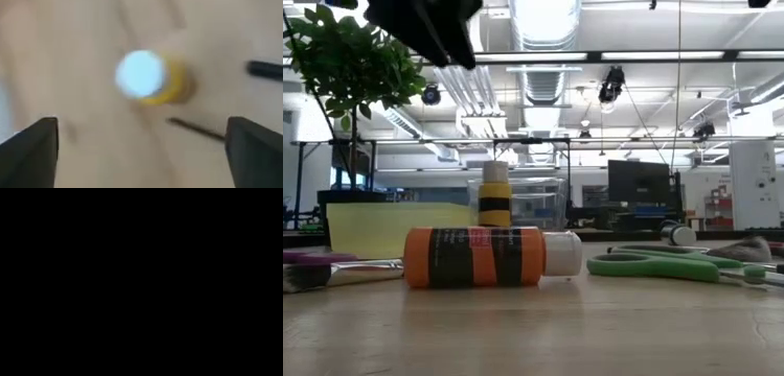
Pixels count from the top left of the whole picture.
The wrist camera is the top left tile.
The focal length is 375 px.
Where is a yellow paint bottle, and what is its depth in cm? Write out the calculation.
Position in the image: (141, 77)
Endpoints: (143, 102), (160, 55)
Apparent size = √((160 - 143)² + (102 - 55)²) = 50 px
True size ≈ 2.8 cm
Distance = focal length × true size / apparent size = 375 × 2.8 / 50 = 21.0 cm
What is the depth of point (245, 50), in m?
0.28
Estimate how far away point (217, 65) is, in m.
0.29
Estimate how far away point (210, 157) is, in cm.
28.2
